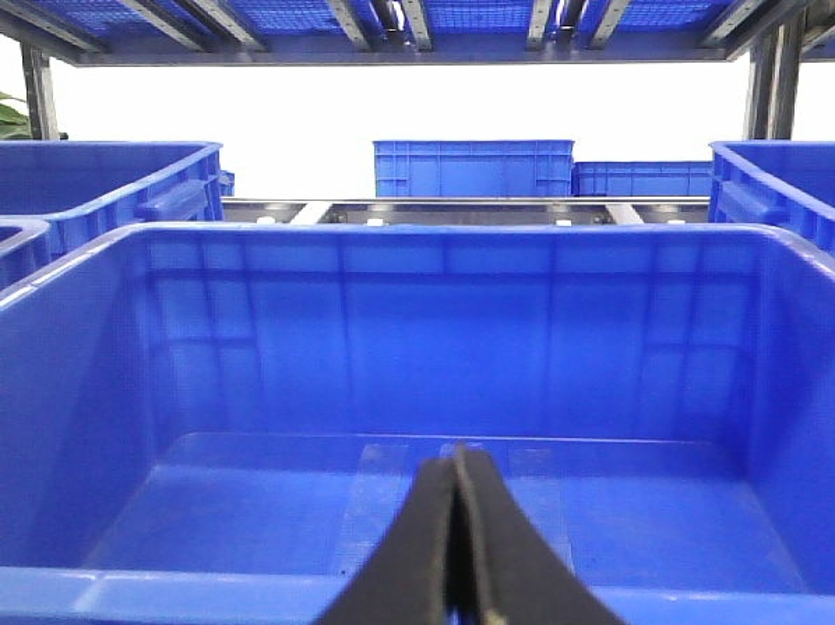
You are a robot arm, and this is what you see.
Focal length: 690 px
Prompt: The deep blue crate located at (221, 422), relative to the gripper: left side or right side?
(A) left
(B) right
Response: A

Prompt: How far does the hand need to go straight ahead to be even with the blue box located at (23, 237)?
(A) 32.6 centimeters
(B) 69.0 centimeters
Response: A

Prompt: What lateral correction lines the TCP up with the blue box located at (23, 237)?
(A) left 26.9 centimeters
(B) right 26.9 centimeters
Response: A

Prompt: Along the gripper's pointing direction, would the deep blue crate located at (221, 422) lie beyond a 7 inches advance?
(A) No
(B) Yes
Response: B

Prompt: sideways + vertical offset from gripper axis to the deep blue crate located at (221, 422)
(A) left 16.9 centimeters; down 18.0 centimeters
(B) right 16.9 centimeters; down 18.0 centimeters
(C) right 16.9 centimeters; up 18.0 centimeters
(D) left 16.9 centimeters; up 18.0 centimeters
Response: A

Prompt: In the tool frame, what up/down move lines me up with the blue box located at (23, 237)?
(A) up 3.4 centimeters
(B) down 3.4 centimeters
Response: B

